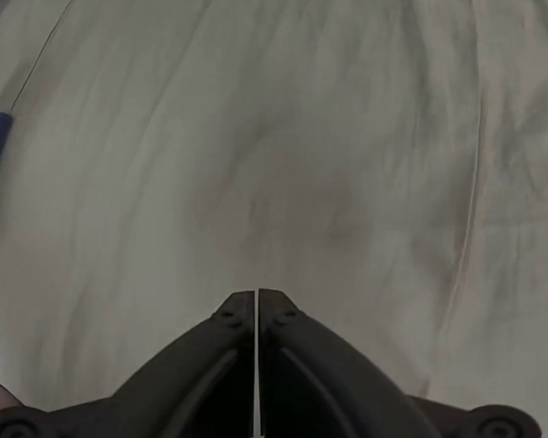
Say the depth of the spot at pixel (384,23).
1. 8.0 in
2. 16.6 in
1.
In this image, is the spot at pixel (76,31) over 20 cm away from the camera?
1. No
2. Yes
2.
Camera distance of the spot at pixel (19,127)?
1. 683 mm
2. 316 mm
2.
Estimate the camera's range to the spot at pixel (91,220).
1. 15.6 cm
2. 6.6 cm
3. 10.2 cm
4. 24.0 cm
4.
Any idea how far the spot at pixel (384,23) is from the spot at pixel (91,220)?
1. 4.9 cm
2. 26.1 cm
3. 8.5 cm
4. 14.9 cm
2.
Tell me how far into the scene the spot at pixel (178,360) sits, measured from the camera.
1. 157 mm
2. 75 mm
2.
